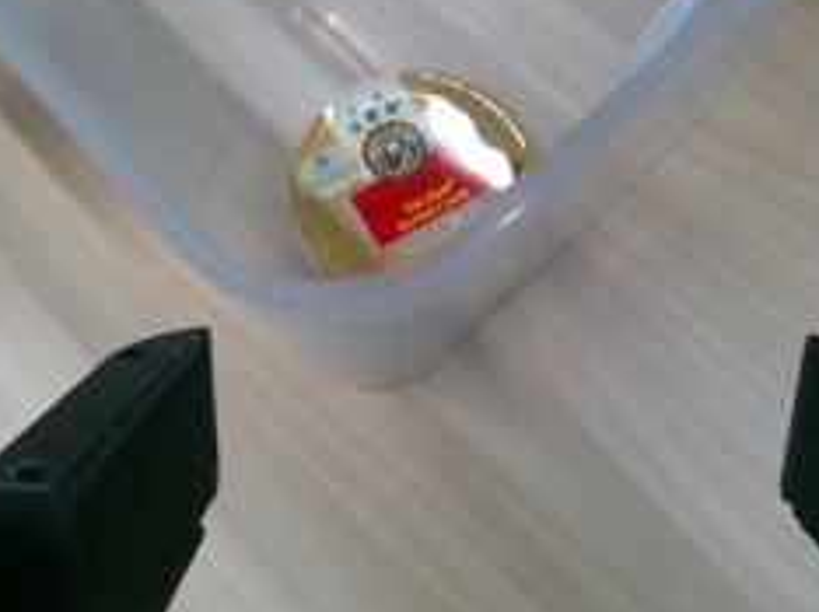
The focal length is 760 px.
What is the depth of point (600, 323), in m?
0.229
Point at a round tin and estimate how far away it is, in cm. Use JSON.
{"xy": [414, 148], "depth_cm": 21.3}
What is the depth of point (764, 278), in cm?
23.3
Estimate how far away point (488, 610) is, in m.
0.207
